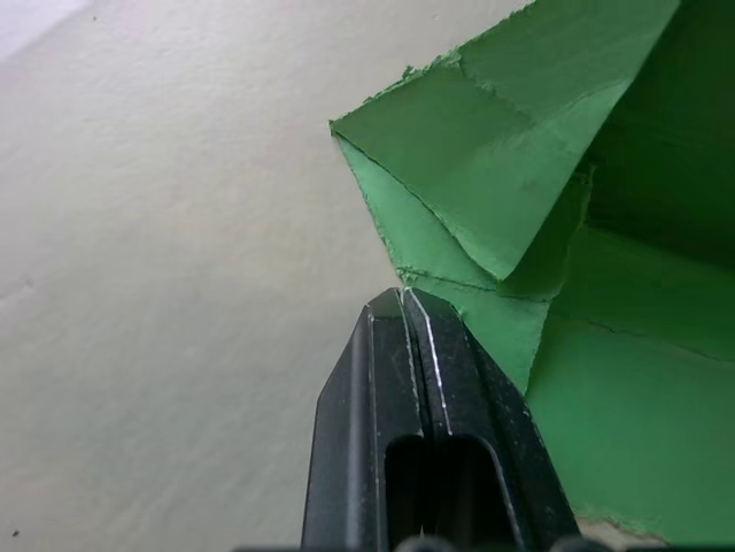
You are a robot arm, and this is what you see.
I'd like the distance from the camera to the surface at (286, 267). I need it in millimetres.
108 mm
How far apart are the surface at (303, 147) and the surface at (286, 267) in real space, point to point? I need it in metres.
0.039 m
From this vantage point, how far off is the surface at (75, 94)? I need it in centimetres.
14.1 cm
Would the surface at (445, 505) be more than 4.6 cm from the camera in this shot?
Yes
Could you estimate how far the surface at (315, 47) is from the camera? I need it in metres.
0.150 m
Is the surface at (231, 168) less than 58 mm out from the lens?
No
